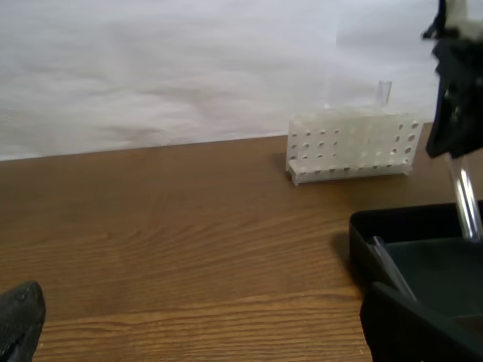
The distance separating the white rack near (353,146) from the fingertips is 43.3 centimetres.
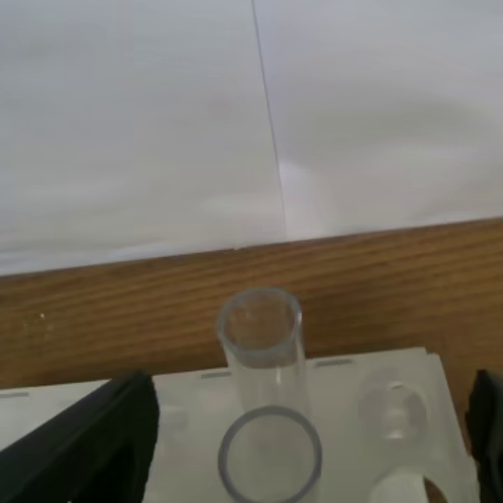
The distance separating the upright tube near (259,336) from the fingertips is 13.6 centimetres.
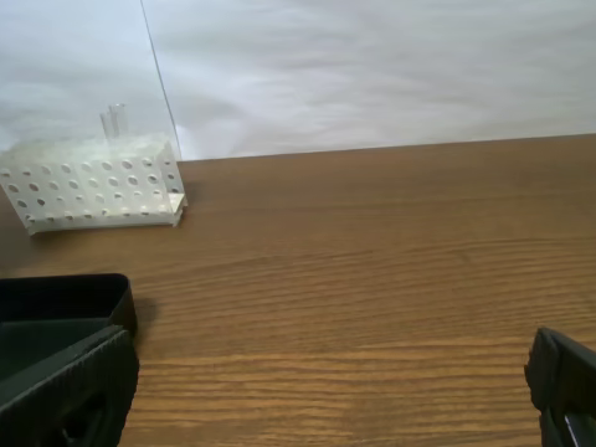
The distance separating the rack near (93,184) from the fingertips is 43.9 centimetres.
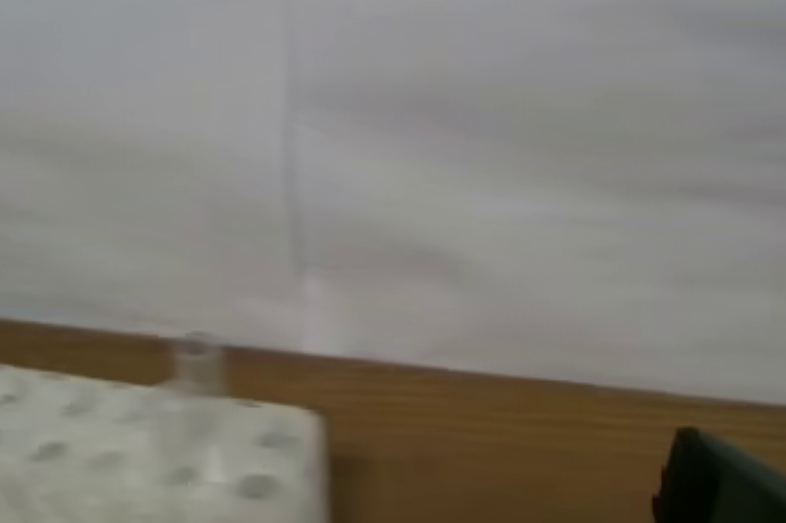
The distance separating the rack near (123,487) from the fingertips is 20.4 centimetres.
